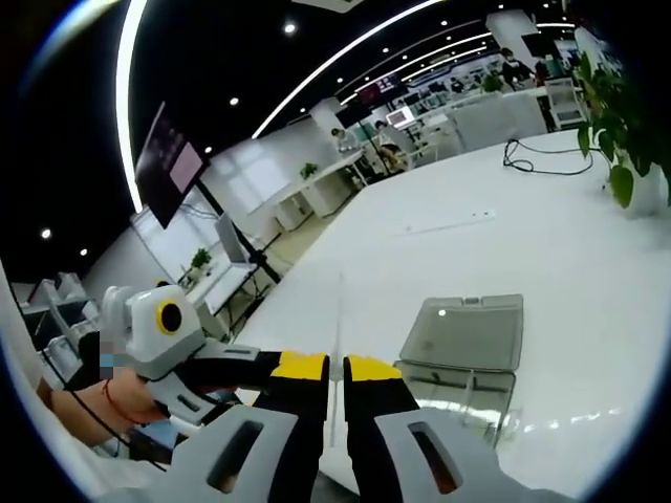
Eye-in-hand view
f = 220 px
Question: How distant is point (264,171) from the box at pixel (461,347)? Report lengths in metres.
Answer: Estimated: 5.828 metres.

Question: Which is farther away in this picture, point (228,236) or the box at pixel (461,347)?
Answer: That would be point (228,236).

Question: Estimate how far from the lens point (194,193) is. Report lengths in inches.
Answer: 162.5 inches or so.

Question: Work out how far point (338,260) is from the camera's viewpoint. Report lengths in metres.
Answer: 0.714 metres, roughly.

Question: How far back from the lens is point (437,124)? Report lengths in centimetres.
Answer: The camera is 201.9 centimetres from point (437,124).

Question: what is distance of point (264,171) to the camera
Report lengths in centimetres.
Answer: It's about 520.2 centimetres away.

